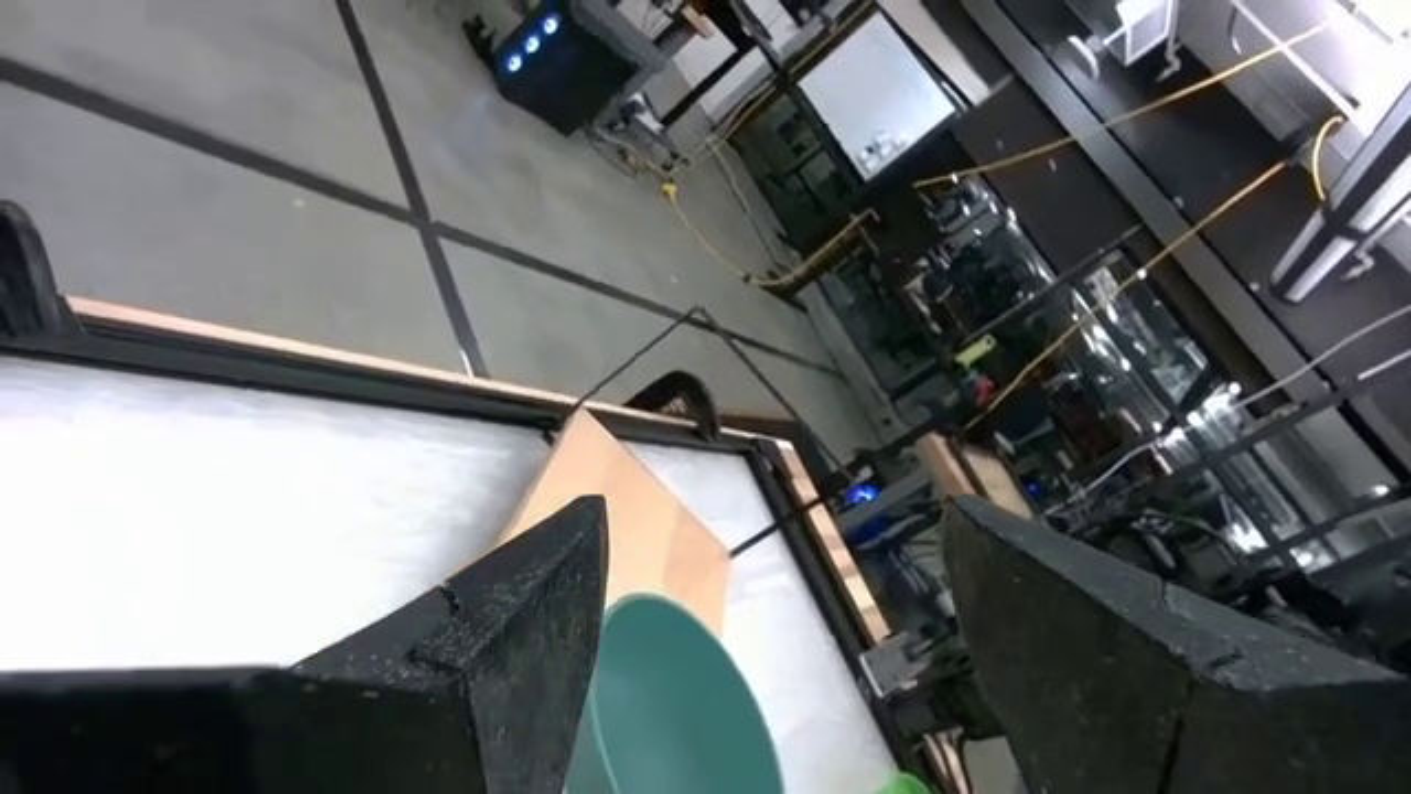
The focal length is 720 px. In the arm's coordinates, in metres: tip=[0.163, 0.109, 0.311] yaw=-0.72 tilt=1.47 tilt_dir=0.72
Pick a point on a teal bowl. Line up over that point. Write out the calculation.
Teal bowl: at (673, 695)
Going straight down, the gripper lands: below the image
Offset right in the image ≈ 0.176 m
Offset up in the image ≈ 0.171 m
Image right, in the arm's axes = (cos(yaw), sin(yaw)) = (cos(-0.72), sin(-0.72)) = (0.752, -0.659)
Image up, in the arm's axes = (-sin(yaw), cos(yaw)) = (0.659, 0.752)
Move = offset right × image right + offset up × image up = 0.176 × (0.752, -0.659) + 0.171 × (0.659, 0.752) = (0.245, 0.013) m
Goal = tip + move = (0.163, 0.109) + (0.245, 0.013) = (0.408, 0.122) m
Distance to move = √(0.245² + 0.013²) = 0.245 m
Lined up before the move (within 0.02 m)? 0.245 ≥ 0.02, so no
